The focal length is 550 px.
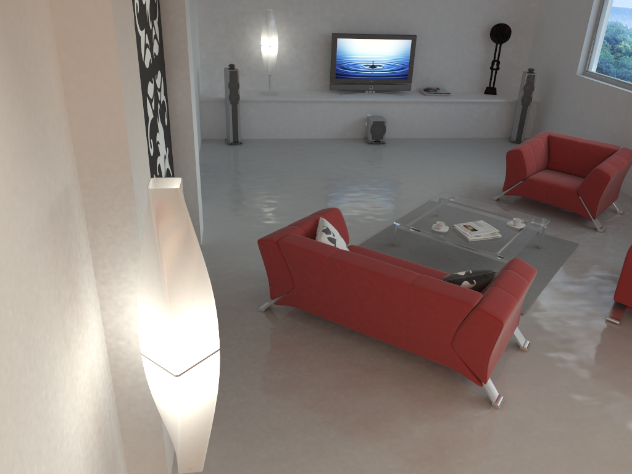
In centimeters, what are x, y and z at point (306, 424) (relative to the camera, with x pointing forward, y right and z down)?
(330, -6, 113)

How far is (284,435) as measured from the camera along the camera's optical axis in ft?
10.6

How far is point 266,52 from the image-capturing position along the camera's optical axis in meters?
8.39

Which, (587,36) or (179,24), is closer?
(179,24)

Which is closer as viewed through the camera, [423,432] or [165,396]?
[165,396]

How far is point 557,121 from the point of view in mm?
8536

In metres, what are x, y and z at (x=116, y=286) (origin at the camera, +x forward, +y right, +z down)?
(2.32, -0.85, 0.21)

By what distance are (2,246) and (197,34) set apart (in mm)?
7627

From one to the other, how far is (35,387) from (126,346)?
84 centimetres

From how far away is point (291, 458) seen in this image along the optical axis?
3.07 metres

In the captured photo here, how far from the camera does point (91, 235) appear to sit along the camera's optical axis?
220cm

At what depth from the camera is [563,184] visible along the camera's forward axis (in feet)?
20.1

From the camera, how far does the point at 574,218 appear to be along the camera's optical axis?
20.5 feet

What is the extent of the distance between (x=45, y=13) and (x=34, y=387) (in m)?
1.18

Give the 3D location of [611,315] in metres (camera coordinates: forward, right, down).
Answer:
(4.41, 2.38, 0.63)

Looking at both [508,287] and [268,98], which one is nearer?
[508,287]

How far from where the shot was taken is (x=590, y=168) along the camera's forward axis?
638 cm

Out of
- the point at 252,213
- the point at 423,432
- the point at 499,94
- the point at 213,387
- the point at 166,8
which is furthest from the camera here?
the point at 499,94

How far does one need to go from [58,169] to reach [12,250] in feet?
1.55

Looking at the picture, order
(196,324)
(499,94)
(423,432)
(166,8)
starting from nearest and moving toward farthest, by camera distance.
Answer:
(196,324), (423,432), (166,8), (499,94)

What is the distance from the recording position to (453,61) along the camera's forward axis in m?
9.20

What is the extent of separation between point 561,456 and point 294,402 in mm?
1592

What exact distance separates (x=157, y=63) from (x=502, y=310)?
9.99ft
